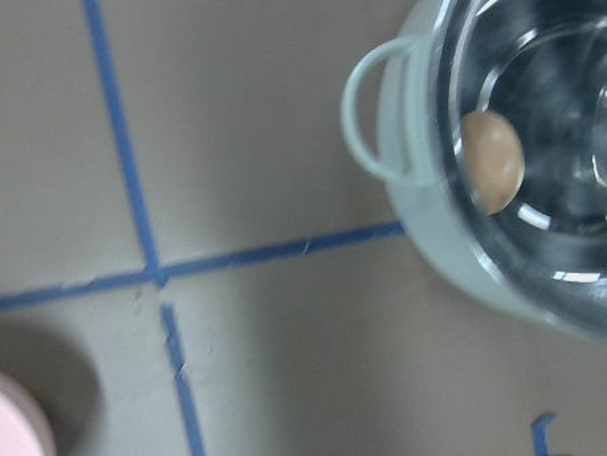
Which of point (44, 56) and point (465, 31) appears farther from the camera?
point (44, 56)

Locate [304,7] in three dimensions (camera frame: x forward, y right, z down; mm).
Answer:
(416, 0, -147)

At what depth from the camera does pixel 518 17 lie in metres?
0.383

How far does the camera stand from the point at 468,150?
380 millimetres

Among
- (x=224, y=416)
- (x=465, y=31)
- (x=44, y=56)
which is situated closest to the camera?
(x=465, y=31)

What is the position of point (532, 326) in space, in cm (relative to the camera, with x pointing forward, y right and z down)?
(44.4, 16.7, 7.2)

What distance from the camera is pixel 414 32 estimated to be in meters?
0.340

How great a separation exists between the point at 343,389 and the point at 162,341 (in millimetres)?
135

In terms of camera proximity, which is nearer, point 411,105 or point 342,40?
point 411,105

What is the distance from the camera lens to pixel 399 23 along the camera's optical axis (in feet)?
1.377

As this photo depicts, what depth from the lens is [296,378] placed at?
1.446 feet

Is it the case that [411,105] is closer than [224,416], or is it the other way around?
[411,105]

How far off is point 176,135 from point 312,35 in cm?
11.4

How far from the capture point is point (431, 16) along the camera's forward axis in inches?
12.60

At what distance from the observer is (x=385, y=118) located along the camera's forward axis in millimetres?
401

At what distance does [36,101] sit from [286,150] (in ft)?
0.559

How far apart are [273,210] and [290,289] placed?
0.190 ft

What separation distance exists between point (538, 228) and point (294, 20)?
0.214m

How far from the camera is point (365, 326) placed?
439 millimetres

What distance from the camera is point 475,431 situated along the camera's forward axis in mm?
450

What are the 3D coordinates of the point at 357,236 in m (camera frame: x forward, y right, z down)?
(0.432, 0.038, 0.006)

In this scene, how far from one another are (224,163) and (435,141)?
162 mm

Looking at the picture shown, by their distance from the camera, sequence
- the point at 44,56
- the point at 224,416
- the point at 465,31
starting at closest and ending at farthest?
the point at 465,31 < the point at 44,56 < the point at 224,416
